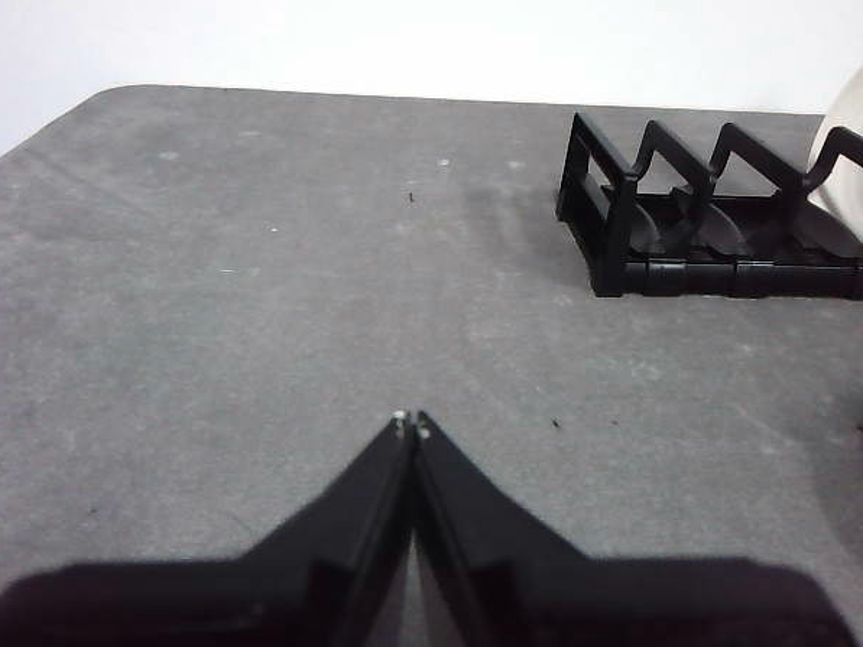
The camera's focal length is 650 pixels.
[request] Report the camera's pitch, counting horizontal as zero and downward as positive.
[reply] 35 deg
